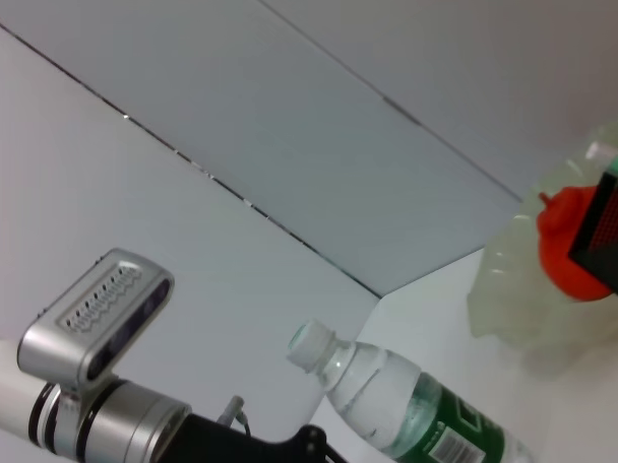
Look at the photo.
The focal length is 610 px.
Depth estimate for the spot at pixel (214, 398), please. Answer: approximately 89.3 centimeters
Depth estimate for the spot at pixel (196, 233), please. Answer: approximately 94.7 centimeters
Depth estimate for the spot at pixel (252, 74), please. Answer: approximately 71.2 centimeters
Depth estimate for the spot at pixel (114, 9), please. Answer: approximately 75.7 centimeters
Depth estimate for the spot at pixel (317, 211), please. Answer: approximately 89.3 centimeters
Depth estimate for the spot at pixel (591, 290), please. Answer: approximately 44.6 centimeters
